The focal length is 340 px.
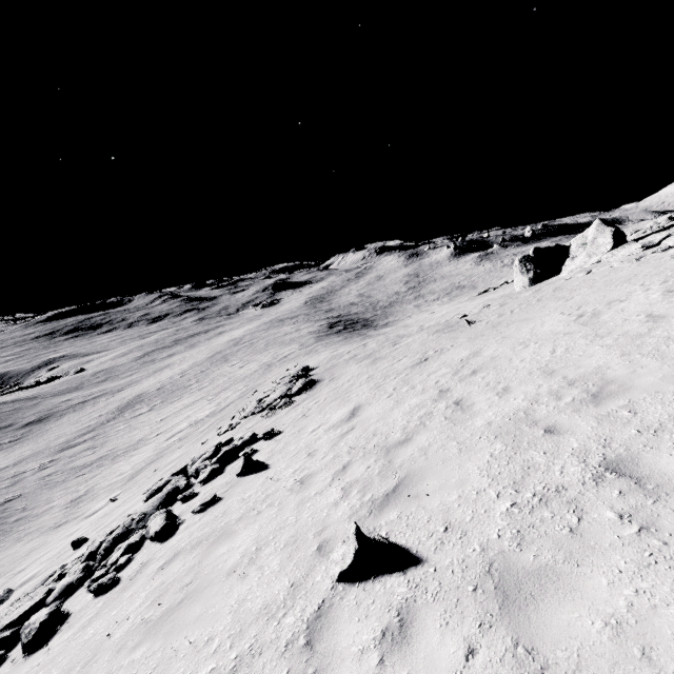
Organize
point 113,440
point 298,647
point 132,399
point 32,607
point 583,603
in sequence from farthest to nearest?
1. point 132,399
2. point 113,440
3. point 32,607
4. point 298,647
5. point 583,603

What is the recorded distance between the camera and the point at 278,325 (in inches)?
2714

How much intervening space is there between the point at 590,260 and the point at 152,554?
84.1 ft

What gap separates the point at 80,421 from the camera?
133 feet

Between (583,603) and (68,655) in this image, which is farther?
(68,655)

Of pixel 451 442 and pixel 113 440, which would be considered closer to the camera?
pixel 451 442

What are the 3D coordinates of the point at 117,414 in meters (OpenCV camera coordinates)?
(-24.98, 8.81, 38.34)

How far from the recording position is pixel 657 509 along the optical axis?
3.52 m

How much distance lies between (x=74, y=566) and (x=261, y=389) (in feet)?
54.4

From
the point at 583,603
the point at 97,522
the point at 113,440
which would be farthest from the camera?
the point at 113,440

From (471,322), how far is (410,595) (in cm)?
1669

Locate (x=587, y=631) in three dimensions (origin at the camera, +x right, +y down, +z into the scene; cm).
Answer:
(205, 241, 276)

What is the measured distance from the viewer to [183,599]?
5.77m

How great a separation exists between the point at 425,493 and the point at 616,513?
8.06 feet

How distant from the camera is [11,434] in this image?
43344 mm

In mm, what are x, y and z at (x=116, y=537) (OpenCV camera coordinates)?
(-6726, 6116, 10273)

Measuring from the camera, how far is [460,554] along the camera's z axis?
13.2 feet

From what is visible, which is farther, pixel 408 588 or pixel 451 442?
pixel 451 442

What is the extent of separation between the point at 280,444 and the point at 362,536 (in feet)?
24.8

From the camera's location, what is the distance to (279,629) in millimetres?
4219

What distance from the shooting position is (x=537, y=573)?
3.39 meters

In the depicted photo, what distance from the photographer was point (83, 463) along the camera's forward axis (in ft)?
84.6

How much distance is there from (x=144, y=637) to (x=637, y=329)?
1171 cm
